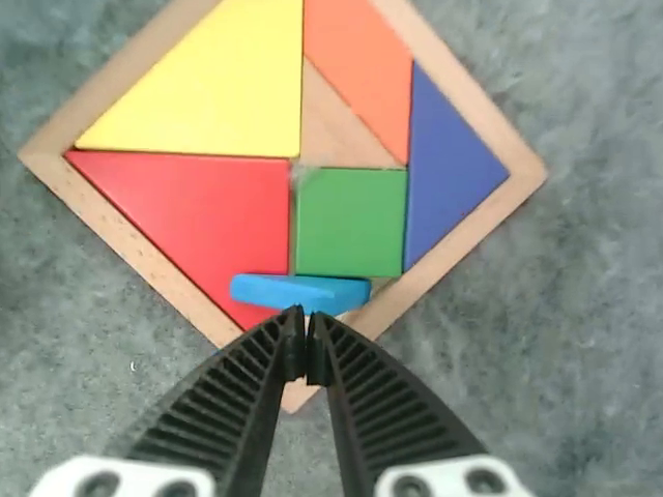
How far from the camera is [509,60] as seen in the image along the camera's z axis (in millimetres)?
166

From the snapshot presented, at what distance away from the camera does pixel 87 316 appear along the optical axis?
0.17m

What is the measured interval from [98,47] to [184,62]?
0.03m

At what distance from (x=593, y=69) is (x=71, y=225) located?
191 mm

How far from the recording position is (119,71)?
6.06 inches

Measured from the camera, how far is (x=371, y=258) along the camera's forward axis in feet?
0.54

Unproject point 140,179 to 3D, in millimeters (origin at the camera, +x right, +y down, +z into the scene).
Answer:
(-62, -21, 157)

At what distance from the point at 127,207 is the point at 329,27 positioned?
90 mm

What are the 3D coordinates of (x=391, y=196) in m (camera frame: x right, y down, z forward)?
(0.022, -0.016, 0.162)

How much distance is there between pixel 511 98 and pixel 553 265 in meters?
0.06

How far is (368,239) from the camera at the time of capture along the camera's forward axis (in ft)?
0.53

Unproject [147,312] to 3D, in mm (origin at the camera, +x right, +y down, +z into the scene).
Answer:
(-64, 25, 168)

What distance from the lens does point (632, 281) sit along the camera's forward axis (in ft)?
0.59

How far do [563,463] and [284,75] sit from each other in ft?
0.59

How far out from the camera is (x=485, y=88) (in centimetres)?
16.7

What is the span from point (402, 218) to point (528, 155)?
50mm

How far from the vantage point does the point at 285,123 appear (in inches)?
6.22

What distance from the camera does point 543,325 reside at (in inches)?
7.03
